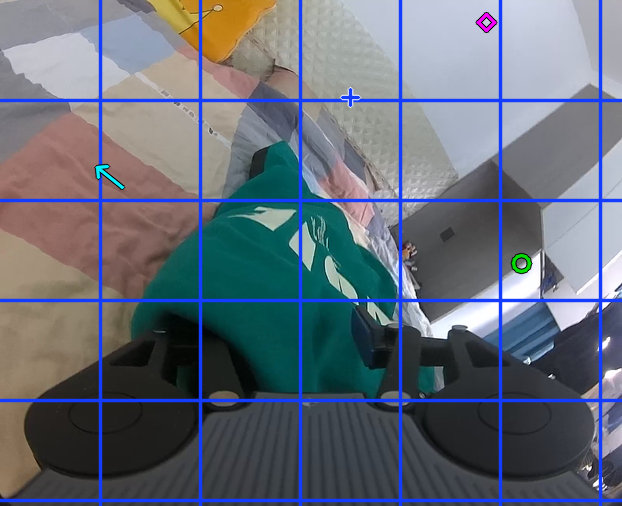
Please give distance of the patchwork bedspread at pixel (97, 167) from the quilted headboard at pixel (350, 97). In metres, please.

1.092 m.

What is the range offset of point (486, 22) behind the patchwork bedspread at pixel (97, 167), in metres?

0.665 m.

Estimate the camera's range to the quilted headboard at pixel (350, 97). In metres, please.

1.113 m.

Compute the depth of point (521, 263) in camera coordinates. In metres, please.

1.316 m.

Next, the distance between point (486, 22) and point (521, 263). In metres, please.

1.291 m.

